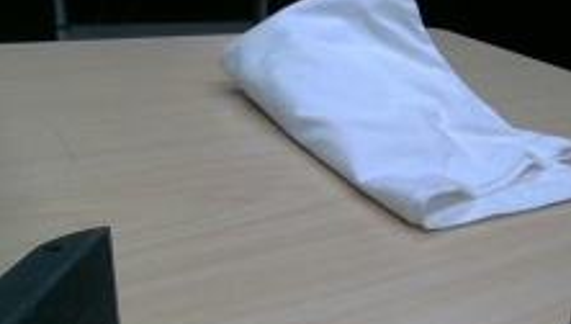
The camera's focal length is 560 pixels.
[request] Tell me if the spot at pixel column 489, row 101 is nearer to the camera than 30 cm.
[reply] no
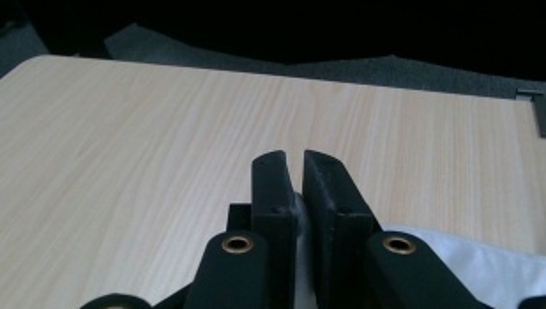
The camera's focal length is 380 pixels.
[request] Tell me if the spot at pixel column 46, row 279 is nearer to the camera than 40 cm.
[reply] yes
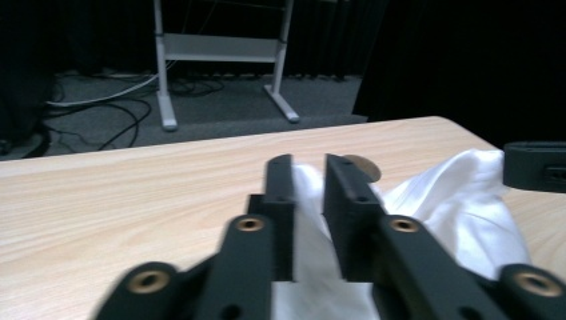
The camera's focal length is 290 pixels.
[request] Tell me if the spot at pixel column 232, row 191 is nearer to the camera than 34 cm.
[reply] yes
